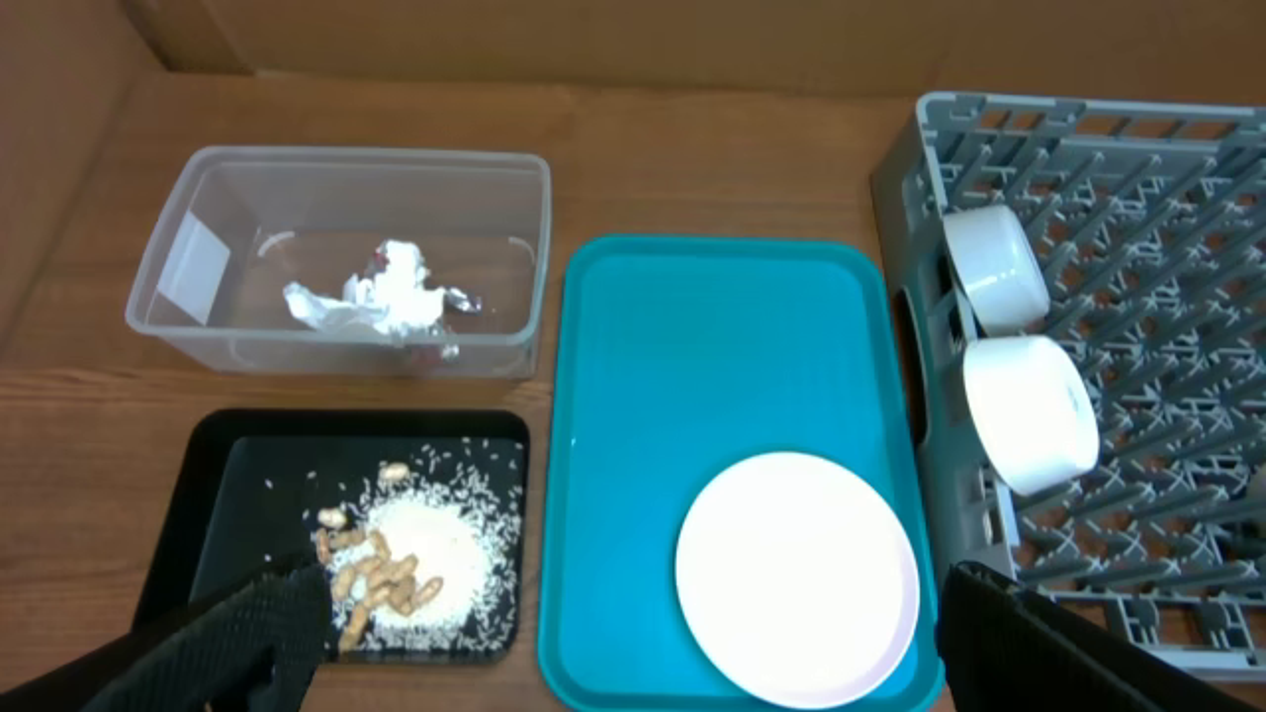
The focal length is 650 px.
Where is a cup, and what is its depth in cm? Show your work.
Position in the image: (1031, 408)
Edge pixels: (1003, 339), (1058, 481)
Size in the image = sqrt((1058 - 1003)**2 + (481 - 339)**2) = 152 px
Real size ~ 10.2 cm
Distance from the camera = focal length * real size / size in the image = 650 * 10.2 / 152 = 43.6 cm
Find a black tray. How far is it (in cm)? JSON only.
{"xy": [266, 444], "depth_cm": 53.9}
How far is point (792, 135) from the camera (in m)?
0.71
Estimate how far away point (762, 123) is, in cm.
72.1
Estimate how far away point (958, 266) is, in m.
0.50
